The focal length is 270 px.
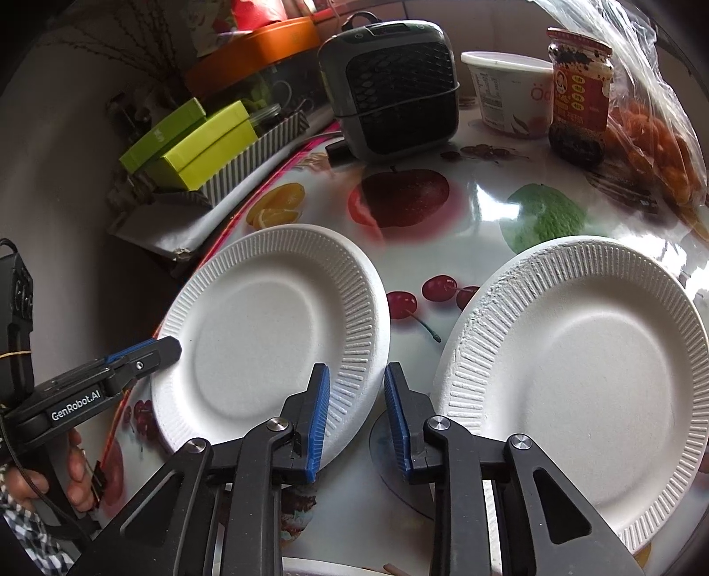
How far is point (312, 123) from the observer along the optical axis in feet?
1.32

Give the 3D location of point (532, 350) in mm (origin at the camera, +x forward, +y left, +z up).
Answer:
(109, -85, -23)

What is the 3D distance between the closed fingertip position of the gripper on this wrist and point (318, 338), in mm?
33

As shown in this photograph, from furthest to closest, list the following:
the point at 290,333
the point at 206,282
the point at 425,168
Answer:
the point at 425,168, the point at 206,282, the point at 290,333

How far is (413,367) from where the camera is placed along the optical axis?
128 mm

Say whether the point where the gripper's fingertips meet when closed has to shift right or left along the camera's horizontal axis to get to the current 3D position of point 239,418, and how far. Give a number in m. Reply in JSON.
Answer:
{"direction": "left", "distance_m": 0.065}

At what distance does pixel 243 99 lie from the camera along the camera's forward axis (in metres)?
0.39

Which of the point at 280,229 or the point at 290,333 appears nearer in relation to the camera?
the point at 290,333

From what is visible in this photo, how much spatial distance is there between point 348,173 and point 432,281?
0.503ft

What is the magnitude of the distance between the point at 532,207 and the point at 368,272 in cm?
13.2

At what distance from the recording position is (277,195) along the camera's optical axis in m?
0.26

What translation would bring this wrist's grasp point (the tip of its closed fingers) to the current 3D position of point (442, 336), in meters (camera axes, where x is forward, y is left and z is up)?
(0.002, -0.043, 0.019)

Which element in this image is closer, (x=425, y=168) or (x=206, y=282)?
(x=206, y=282)

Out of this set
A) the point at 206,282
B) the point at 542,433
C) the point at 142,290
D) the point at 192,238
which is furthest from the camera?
the point at 142,290

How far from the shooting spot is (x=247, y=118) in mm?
332

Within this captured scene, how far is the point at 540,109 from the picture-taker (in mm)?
174

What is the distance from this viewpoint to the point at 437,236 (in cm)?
16.7

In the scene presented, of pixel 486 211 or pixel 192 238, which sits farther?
pixel 192 238

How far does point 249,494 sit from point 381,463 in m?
0.07

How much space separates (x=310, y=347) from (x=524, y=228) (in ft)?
0.51

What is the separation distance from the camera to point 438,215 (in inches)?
7.01

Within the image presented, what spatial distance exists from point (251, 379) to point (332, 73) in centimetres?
22.4

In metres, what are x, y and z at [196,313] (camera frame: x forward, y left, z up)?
(0.180, 0.118, -0.008)

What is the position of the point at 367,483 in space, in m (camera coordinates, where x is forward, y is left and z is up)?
(0.103, -0.006, -0.082)

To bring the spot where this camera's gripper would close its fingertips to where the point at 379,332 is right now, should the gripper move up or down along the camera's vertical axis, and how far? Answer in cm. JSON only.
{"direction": "up", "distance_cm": 2.2}

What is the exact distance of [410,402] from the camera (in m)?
0.09
